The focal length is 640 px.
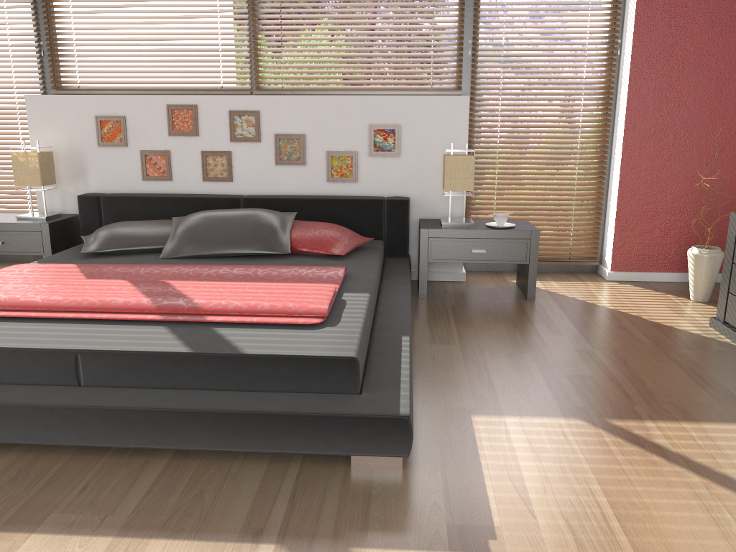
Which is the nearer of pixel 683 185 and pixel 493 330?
pixel 493 330

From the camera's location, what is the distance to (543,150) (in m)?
4.34

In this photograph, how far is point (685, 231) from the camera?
422 centimetres

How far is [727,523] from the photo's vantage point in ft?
5.58

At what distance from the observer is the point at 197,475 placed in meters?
1.92

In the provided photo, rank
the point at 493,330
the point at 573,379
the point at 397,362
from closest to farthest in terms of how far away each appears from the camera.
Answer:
the point at 397,362
the point at 573,379
the point at 493,330

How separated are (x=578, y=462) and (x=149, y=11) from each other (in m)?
3.91

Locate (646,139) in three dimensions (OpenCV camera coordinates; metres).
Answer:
(1.79, -0.88, 4.10)

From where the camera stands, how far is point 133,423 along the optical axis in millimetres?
1947

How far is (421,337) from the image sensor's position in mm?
3158

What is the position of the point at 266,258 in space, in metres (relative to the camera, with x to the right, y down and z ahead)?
(-0.56, -0.10, 3.48)

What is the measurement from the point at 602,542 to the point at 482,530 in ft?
0.99

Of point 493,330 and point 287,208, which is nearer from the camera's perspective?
point 493,330

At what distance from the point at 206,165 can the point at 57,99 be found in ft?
3.48

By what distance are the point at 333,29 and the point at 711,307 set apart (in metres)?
2.92

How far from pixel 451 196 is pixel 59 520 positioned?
9.37ft

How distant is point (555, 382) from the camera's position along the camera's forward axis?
8.58 ft

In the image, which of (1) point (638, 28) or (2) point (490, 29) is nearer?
(1) point (638, 28)

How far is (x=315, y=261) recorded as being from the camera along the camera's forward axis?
340 centimetres

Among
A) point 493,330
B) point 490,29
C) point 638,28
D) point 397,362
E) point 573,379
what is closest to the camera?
point 397,362

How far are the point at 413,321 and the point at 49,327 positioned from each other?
1781 mm

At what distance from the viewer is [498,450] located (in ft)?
6.80

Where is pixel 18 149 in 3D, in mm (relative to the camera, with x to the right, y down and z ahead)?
(-2494, -900, 4545)
